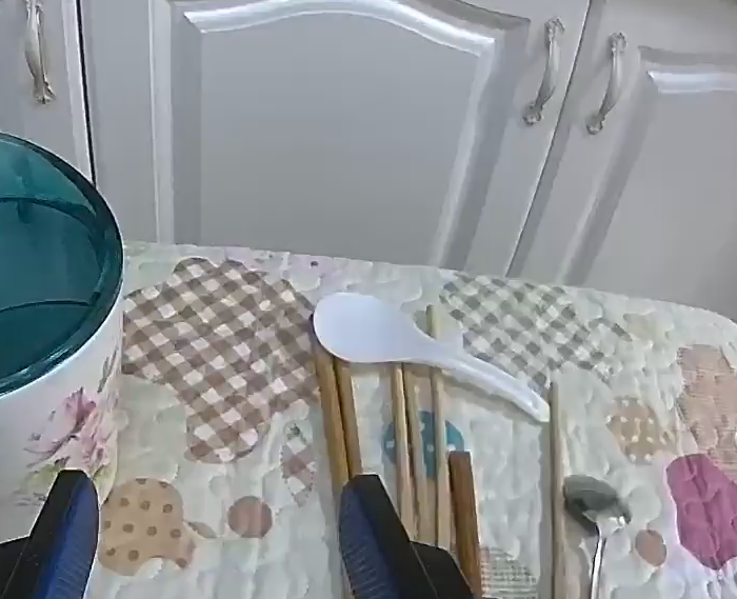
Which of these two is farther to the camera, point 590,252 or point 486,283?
point 590,252

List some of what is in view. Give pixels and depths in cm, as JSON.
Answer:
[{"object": "quilted cover", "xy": [720, 597], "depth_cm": 27.7}]

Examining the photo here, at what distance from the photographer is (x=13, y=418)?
0.171m

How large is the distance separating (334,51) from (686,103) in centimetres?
37.8

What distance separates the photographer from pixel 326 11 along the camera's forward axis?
49.8cm

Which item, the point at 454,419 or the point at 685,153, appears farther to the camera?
the point at 685,153

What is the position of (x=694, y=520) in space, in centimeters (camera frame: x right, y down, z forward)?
(18.7, 11.5, 31.3)

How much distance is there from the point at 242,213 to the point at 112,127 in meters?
0.152

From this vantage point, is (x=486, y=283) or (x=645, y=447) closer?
(x=645, y=447)

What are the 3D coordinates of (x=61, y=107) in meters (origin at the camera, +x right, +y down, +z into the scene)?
(-0.260, -0.173, 0.504)

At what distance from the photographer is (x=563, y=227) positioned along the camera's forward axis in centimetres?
69.7

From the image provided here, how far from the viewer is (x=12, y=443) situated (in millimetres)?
178

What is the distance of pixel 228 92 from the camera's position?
1.745 feet

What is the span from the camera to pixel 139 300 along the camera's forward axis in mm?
358

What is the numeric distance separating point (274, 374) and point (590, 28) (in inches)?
17.32

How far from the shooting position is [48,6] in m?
0.441

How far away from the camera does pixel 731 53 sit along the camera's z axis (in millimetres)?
571

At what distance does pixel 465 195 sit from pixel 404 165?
75 millimetres
